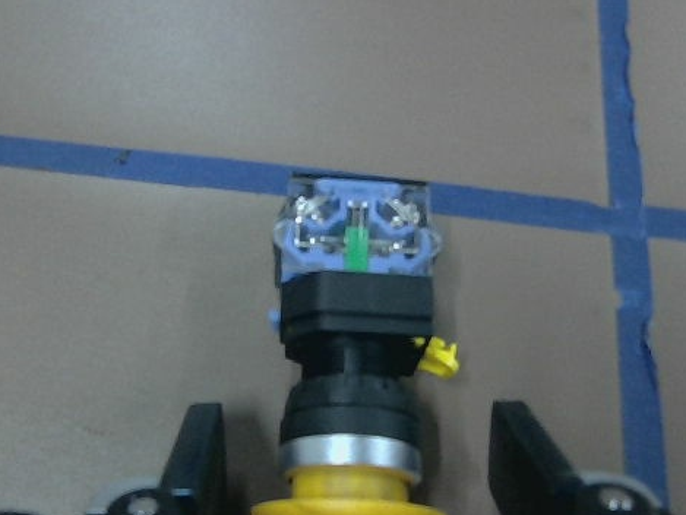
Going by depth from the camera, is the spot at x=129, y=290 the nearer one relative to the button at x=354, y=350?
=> No.
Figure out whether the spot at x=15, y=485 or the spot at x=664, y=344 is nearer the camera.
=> The spot at x=15, y=485.
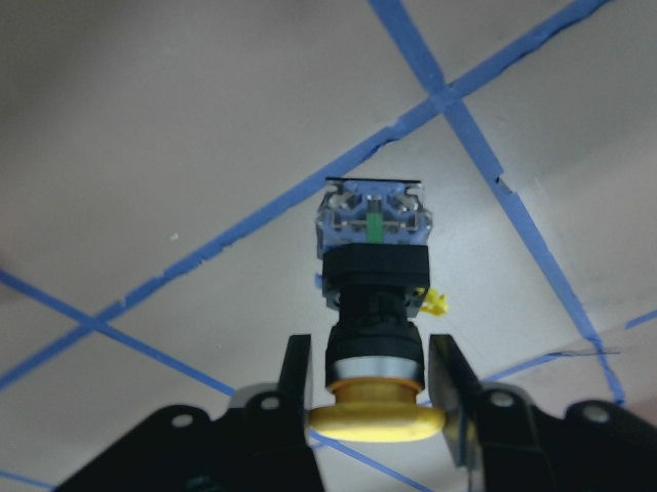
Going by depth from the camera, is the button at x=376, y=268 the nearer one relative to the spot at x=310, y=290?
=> Yes.
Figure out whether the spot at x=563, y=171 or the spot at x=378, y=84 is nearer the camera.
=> The spot at x=378, y=84.
